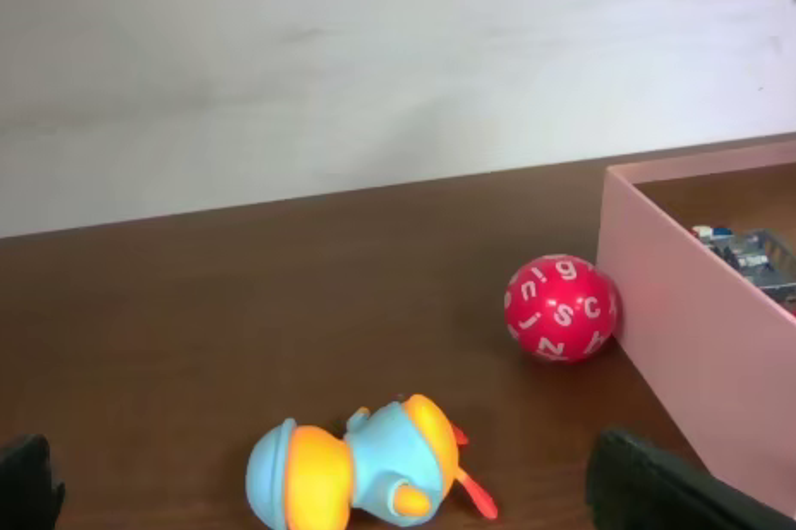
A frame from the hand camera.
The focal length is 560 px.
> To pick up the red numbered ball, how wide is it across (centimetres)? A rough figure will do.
The red numbered ball: about 6cm.
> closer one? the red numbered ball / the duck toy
The duck toy, it seems.
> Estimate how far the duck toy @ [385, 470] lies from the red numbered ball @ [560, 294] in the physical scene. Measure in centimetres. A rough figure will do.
They're about 15cm apart.
